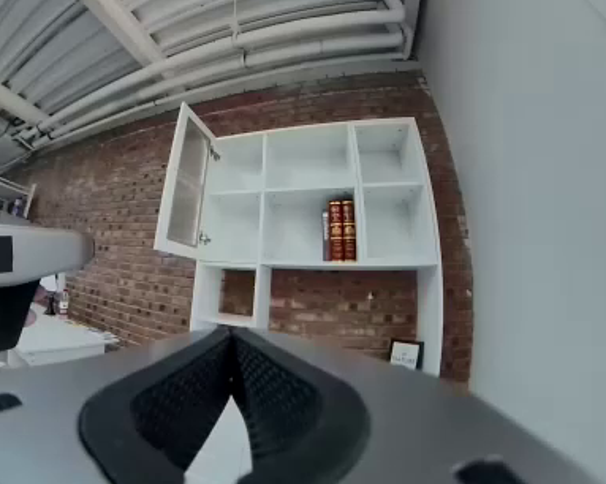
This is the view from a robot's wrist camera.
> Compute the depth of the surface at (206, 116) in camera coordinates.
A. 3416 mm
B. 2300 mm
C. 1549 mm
C
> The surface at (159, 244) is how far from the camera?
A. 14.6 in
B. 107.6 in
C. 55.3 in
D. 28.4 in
D
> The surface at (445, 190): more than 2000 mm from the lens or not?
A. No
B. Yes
A
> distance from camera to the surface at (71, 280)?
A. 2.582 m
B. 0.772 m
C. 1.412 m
C
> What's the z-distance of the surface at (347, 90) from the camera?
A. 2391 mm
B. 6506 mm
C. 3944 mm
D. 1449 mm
D
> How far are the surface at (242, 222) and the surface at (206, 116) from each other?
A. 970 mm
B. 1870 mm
A
